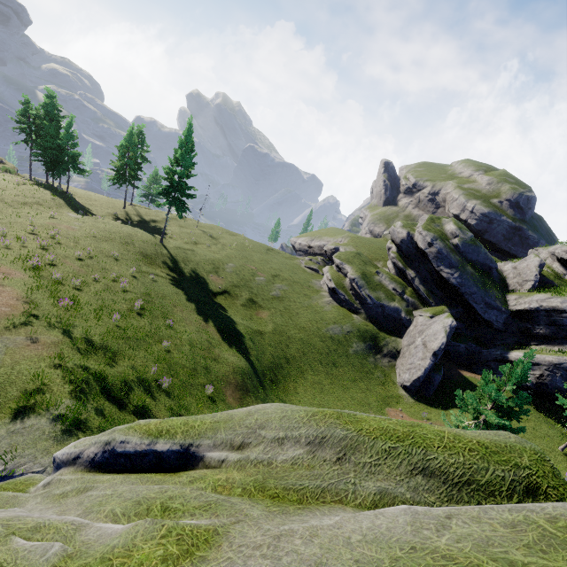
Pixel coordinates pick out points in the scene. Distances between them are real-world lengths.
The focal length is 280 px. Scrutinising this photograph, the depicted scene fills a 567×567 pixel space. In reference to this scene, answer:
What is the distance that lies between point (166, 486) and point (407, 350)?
113 feet

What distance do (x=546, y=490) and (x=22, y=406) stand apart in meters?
14.0

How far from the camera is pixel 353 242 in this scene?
52812 mm

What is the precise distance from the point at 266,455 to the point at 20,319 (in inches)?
648

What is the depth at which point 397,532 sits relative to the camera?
1857mm

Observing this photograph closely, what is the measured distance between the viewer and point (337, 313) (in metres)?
37.2

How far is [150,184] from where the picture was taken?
211 feet

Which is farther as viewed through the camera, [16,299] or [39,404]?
[16,299]

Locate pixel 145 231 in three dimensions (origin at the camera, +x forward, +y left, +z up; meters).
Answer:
(38.59, 18.75, 7.06)

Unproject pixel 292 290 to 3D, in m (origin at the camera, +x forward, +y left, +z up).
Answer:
(40.53, -1.33, -0.95)

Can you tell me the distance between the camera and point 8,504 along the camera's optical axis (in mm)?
4227

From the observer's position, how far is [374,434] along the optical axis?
299 cm

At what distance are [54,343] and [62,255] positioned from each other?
13956 millimetres

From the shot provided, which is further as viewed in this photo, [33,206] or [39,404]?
[33,206]

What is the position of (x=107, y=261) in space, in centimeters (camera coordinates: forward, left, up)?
(2658, 1649, 203)

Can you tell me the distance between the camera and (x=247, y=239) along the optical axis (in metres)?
56.0

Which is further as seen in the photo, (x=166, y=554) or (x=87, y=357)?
(x=87, y=357)

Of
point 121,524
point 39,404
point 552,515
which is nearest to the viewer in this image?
point 552,515

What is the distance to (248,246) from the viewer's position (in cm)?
5125

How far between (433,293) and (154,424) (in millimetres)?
39928

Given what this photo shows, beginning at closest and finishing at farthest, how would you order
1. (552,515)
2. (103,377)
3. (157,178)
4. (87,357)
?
(552,515), (103,377), (87,357), (157,178)

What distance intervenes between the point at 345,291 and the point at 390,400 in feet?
50.2

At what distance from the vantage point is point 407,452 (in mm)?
2754
